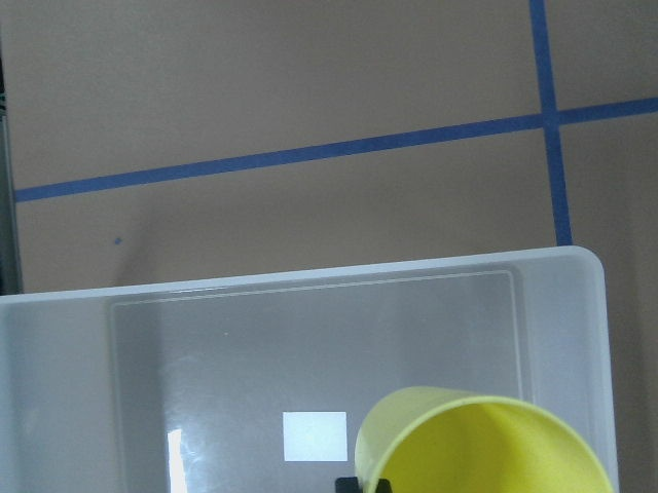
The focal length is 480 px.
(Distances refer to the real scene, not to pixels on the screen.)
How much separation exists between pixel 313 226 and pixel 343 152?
0.057 metres

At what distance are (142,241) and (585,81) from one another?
0.332 meters

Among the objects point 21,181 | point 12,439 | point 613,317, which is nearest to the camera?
point 613,317

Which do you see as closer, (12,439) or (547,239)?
(547,239)

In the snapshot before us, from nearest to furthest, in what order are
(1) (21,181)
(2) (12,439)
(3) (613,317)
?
(3) (613,317), (2) (12,439), (1) (21,181)

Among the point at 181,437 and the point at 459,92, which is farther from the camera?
the point at 181,437

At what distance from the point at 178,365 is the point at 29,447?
130 millimetres

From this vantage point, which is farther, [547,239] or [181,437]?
[181,437]

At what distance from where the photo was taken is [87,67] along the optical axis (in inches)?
14.24

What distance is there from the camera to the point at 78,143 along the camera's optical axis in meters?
0.363

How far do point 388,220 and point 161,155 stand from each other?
174 mm

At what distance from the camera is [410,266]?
0.234 metres

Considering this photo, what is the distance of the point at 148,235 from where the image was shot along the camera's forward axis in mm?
357

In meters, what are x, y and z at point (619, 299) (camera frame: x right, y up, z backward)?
(0.194, -0.033, -0.319)

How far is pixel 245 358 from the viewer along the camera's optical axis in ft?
1.138

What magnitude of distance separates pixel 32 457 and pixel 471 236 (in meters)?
0.362

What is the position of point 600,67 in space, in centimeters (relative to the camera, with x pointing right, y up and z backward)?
(18.2, 12.2, -31.9)

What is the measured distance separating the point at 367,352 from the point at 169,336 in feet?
0.480

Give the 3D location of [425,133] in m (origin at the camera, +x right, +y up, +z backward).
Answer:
(0.066, 0.081, -0.333)

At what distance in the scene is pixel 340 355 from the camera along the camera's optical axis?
33.9cm

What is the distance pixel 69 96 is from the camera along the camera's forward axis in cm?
36.4

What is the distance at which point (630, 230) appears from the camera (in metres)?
0.318

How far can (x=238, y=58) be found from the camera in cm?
34.8
